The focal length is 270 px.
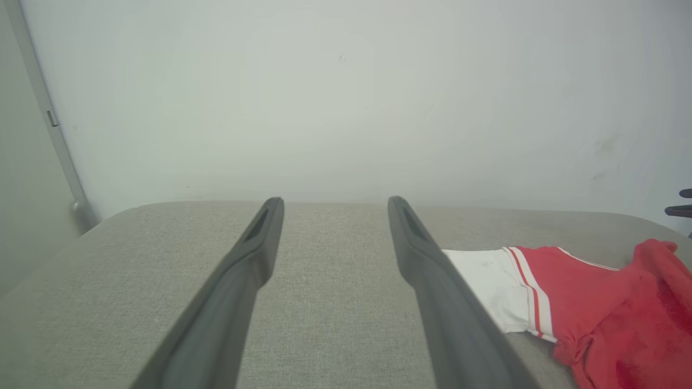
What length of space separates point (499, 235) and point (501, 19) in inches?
18.28

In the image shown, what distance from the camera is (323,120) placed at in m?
0.610

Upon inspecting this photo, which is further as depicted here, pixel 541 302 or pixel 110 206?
pixel 110 206

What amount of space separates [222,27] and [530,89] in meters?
0.695

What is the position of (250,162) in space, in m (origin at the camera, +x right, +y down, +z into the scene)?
(-0.229, -0.059, 0.643)

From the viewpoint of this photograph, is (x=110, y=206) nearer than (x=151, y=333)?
No

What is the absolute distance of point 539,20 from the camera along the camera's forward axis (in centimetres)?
55.3

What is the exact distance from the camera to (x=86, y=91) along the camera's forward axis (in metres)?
0.547

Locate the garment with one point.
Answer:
(595, 292)

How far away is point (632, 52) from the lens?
591 millimetres

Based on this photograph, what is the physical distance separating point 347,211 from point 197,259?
0.784 feet

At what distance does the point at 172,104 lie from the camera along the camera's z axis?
1.880ft

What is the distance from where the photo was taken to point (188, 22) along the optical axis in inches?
20.12

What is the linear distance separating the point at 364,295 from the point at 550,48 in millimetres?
684

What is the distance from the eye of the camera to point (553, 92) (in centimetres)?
62.1

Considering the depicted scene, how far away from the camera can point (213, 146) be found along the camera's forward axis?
24.42 inches

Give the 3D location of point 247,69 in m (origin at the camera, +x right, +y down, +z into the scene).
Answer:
(-0.205, -0.248, 0.556)
